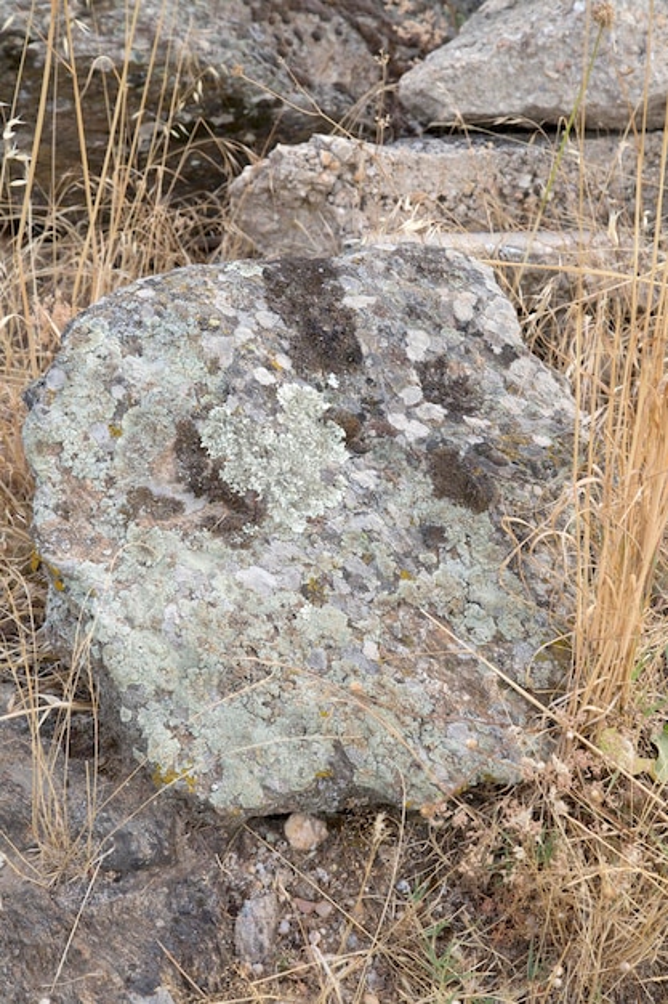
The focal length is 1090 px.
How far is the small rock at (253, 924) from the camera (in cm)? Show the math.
Edge pixels: (266, 892), (253, 965)
Actual span: about 13.0 cm
Span in the image = sqrt((266 - 253)^2 + (965 - 892)^2) = 74 px
Depth = focal length * actual span / span in the image = 1090 * 13.0 / 74 = 191.5 cm
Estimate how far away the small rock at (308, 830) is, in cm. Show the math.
Edge pixels: (284, 833), (328, 833)
Actual span: about 8.1 cm
Span in the image = 328 - 284 = 44 px
Depth = focal length * actual span / span in the image = 1090 * 8.1 / 44 = 200.7 cm
